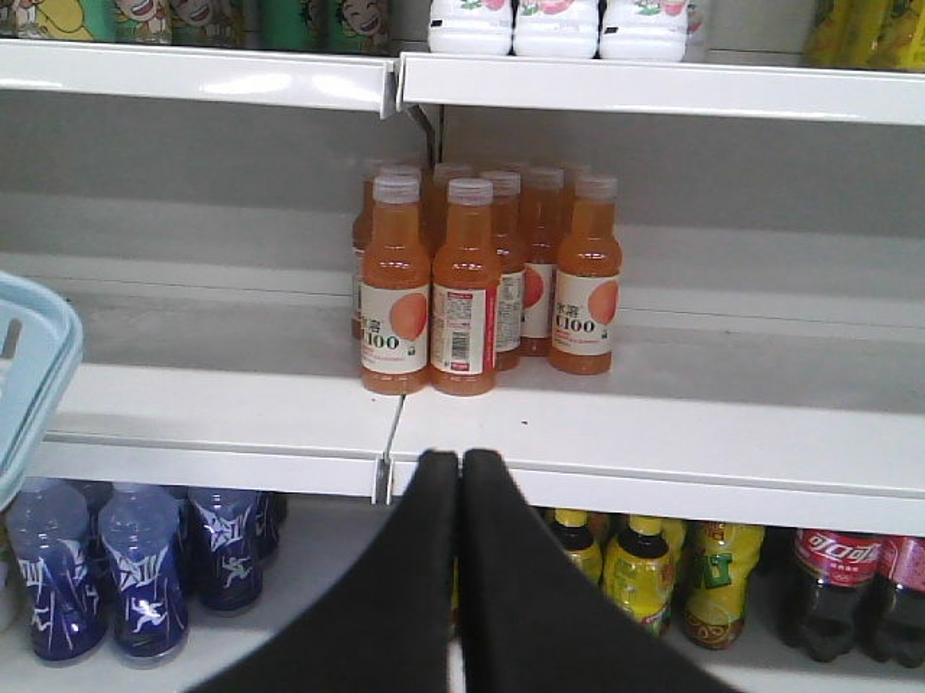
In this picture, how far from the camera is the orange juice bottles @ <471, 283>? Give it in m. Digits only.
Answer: 0.632
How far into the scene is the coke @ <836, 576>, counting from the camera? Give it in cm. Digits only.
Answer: 72.7
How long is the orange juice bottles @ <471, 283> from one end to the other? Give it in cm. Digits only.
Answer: 19.8
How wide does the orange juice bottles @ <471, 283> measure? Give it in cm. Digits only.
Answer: 5.8
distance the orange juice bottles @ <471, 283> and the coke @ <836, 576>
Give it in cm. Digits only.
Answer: 48.0
